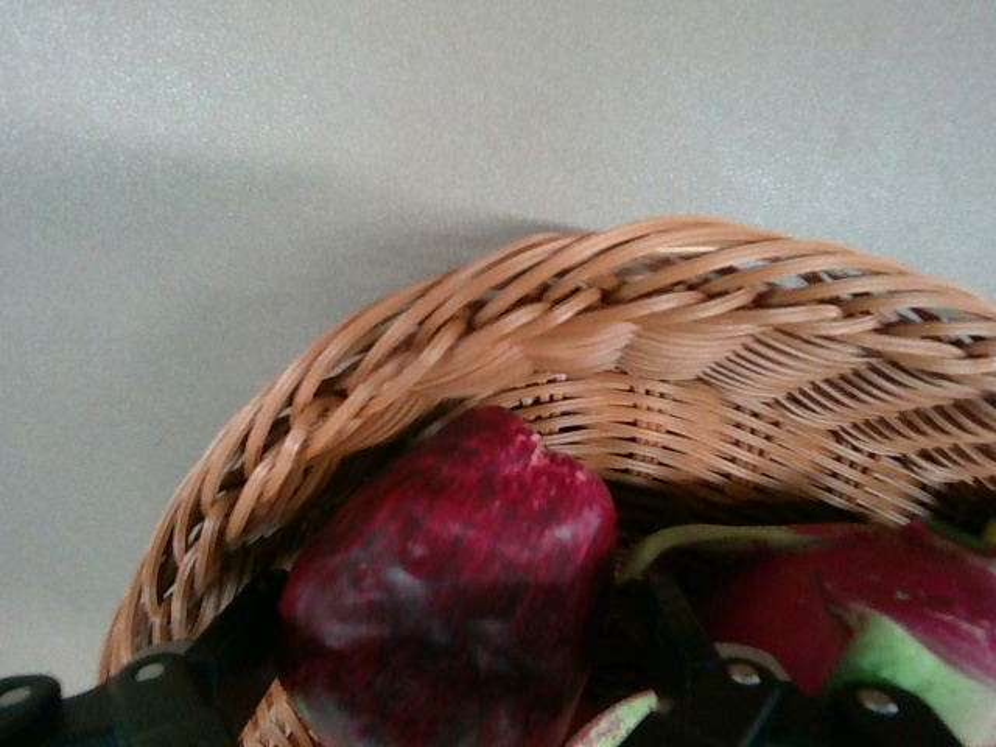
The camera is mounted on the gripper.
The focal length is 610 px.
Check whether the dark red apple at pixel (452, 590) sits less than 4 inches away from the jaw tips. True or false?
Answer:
True
